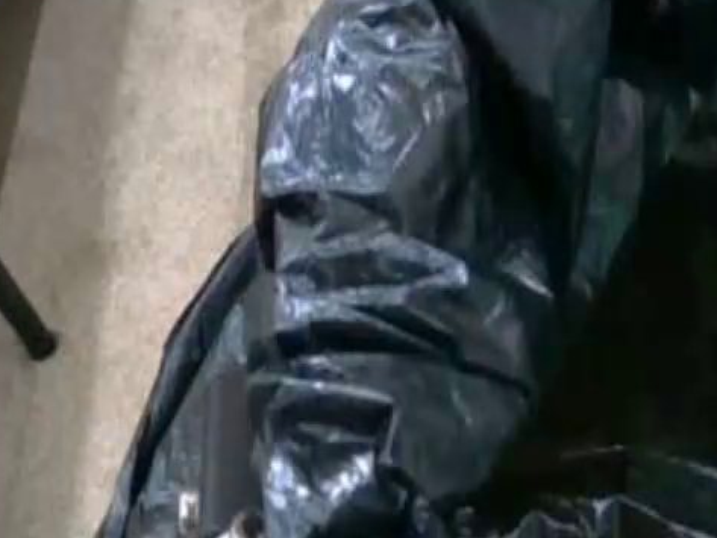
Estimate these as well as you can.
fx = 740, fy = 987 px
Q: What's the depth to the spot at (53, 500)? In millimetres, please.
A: Its depth is about 590 mm.
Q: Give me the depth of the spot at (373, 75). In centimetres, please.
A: 13.1 cm or so.
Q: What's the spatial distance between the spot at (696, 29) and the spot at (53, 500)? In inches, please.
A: That's roughly 22.0 in.
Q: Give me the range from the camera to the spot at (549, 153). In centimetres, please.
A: Around 13.7 cm.
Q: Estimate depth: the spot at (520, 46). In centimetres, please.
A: The camera is 13.5 cm from the spot at (520, 46).
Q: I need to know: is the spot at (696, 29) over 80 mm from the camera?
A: yes
